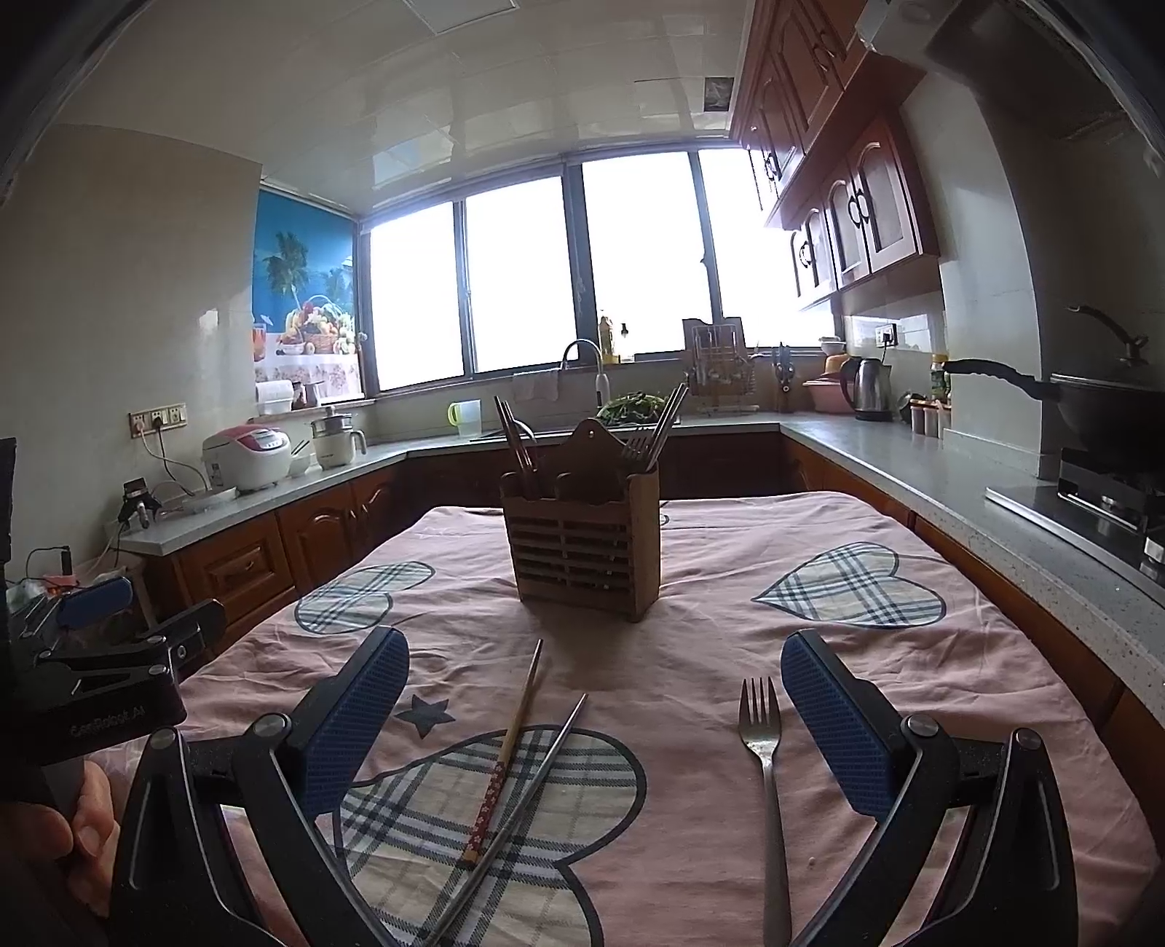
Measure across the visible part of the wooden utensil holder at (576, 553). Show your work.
Physical size ≈ 15.5 cm
Edges: (511, 548), (660, 545)
Size in the image = √((660 − 511)² + (548 − 545)²) = 149 px
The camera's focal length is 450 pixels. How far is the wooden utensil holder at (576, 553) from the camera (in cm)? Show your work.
Depth = focal length × physical size ÷ size in the image = 450 × 15.5 ÷ 149 = 46.8 cm
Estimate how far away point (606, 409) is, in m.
1.822
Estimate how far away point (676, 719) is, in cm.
27.3
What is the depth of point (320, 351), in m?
1.990
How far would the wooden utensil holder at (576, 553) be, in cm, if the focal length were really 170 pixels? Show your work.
Depth = focal length × physical size ÷ size in the image = 170 × 15.5 ÷ 149 = 17.7 cm
